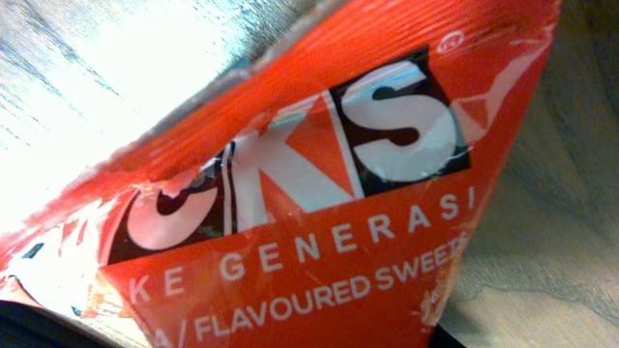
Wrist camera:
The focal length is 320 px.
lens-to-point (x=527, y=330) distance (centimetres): 11.6
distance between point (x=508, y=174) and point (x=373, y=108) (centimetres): 4.2
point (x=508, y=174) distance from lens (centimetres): 8.0
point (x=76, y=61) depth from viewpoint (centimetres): 7.6
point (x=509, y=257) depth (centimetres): 9.6
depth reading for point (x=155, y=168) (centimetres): 8.8
